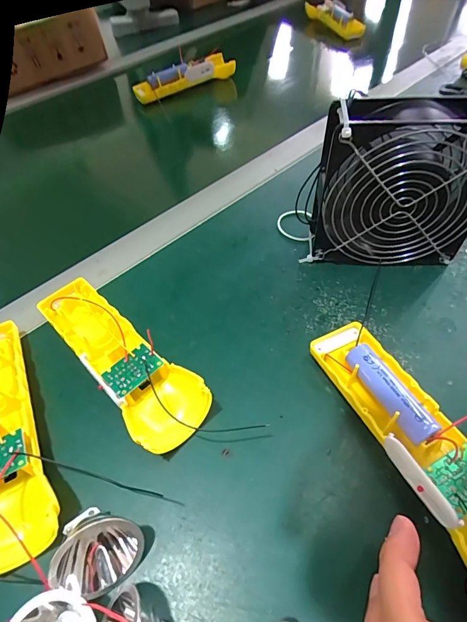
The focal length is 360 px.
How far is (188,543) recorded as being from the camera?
201 mm

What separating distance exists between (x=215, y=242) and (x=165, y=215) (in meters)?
0.070

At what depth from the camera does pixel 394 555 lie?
0.157 meters

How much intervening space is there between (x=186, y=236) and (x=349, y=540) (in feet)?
0.909

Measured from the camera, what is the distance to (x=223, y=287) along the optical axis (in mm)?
313

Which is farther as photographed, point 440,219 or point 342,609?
point 440,219

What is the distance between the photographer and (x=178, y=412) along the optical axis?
0.237m

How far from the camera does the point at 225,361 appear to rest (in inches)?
10.62

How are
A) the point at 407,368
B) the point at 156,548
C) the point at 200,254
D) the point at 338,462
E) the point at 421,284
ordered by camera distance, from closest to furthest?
the point at 156,548 < the point at 338,462 < the point at 407,368 < the point at 421,284 < the point at 200,254

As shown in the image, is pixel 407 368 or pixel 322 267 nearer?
pixel 407 368

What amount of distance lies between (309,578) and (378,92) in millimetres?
582

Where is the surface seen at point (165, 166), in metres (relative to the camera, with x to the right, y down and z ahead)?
(-0.203, -0.433, 1.070)

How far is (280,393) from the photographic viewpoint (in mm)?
252

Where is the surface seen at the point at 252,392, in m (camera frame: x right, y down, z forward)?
(0.014, 0.058, 0.254)

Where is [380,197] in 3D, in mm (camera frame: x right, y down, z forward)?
(107, -83, 260)

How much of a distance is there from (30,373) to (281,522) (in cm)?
20.5

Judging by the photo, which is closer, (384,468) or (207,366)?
(384,468)

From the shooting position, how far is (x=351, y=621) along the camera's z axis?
17.6 cm

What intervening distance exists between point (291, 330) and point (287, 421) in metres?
0.072

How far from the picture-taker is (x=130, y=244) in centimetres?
35.2

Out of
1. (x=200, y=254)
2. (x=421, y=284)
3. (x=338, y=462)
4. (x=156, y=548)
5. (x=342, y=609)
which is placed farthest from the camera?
(x=200, y=254)

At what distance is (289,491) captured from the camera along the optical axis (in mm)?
215

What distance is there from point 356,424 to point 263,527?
86mm
